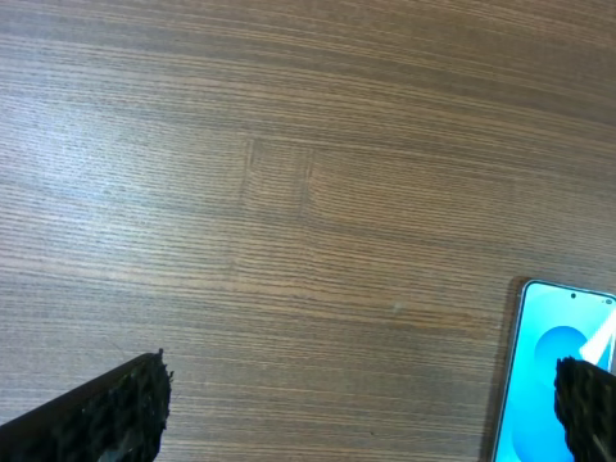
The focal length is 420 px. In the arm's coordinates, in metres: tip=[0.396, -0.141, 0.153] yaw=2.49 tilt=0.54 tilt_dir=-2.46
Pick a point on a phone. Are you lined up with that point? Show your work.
Phone: at (567, 320)
Where the gripper would land: (332, 303)
Gap right in the picture: about 0.156 m
Gap up in the picture: about -0.012 m
Picture right, in the arm's axes = (cos(yaw), sin(yaw)) = (cos(2.49), sin(2.49)) = (-0.795, 0.606)
Picture up, in the arm's axes = (-sin(yaw), cos(yaw)) = (-0.606, -0.795)
Move = gap right * picture right + gap up * picture up = 0.156 * (-0.795, 0.606) + (-0.012) * (-0.606, -0.795) = (-0.117, 0.104) m
Target = tip + move = (0.396, -0.141) + (-0.117, 0.104) = (0.279, -0.037) m
Length of the move = sqrt((-0.117)^2 + 0.104^2) = 0.157 m
Lined up (within 0.02 m)? 0.157 >= 0.02, so no
